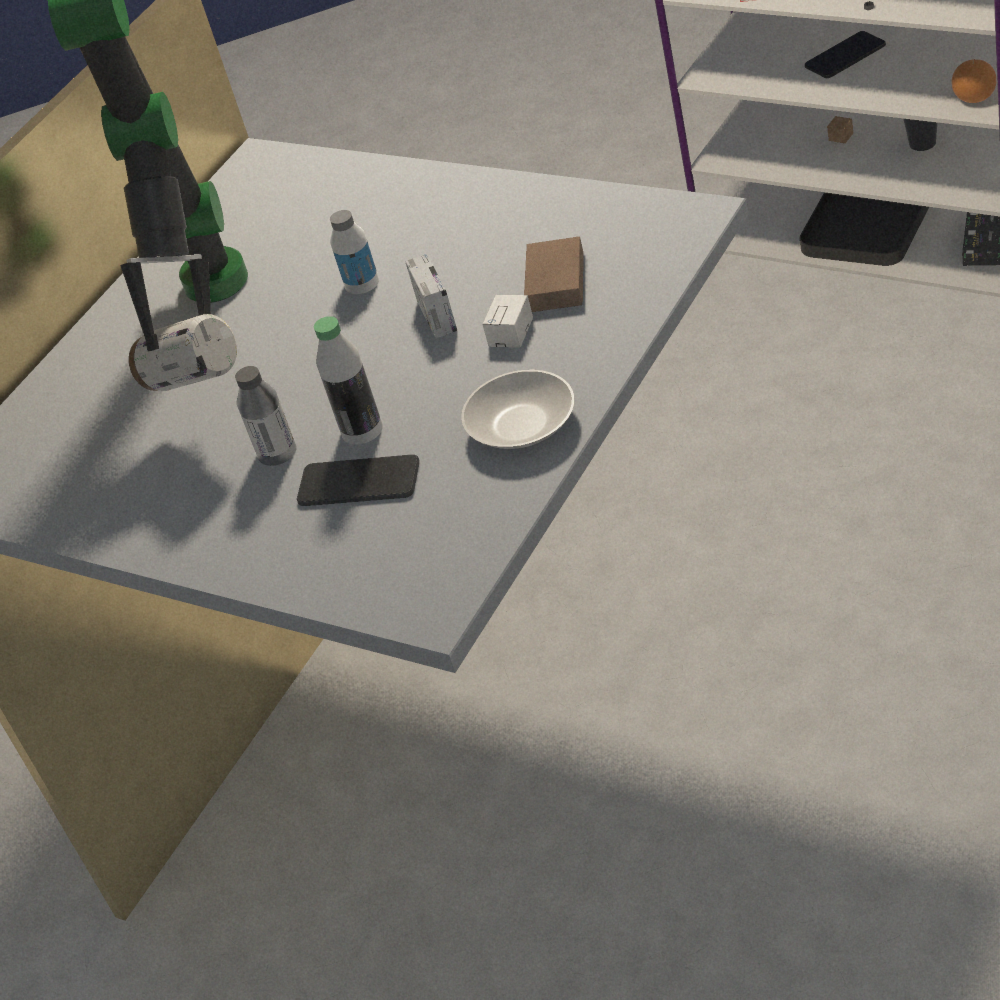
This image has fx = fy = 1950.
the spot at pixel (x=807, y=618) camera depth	3.3 m
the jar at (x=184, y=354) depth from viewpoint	2.4 m
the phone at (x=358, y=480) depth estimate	2.4 m
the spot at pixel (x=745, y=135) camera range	4.0 m
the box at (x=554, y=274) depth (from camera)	2.5 m
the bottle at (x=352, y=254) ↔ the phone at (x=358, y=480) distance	0.4 m
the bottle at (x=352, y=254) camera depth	2.6 m
